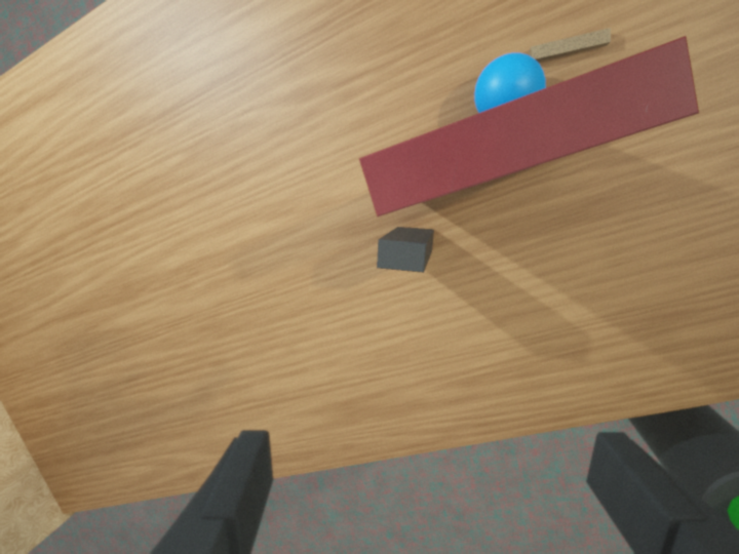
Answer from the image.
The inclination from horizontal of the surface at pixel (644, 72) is 0°.
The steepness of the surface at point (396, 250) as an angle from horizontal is 0°.
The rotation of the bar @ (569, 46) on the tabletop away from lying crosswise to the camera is 9°.
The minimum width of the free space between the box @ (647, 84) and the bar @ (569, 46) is 55 mm.
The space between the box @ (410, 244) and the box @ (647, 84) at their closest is 27 mm.
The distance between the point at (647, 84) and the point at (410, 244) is 172 mm.
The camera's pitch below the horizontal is 71°.
